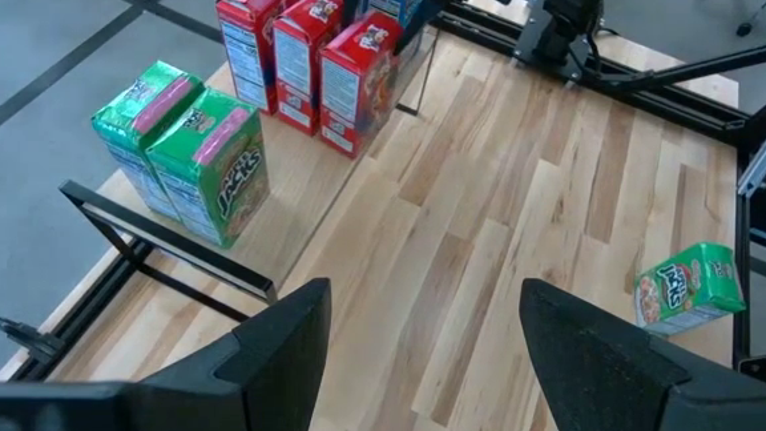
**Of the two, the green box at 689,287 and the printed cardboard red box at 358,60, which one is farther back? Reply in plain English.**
Of the green box at 689,287 and the printed cardboard red box at 358,60, the camera is farther from the green box.

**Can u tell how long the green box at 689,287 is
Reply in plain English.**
The estimate for the length of the green box at 689,287 is 12.5 centimeters.

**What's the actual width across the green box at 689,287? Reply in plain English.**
The width of the green box at 689,287 is 8.1 centimeters.

